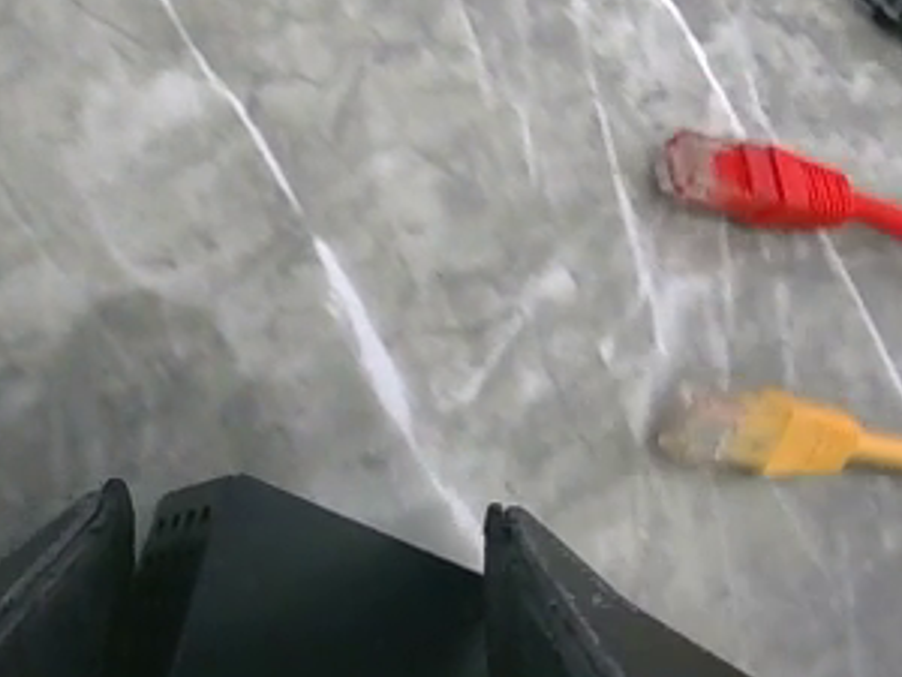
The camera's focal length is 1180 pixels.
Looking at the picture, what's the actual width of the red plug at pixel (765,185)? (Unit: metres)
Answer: 0.015m
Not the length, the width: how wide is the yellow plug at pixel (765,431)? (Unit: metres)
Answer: 0.015m
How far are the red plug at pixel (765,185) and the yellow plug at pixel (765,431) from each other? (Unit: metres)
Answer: 0.046m
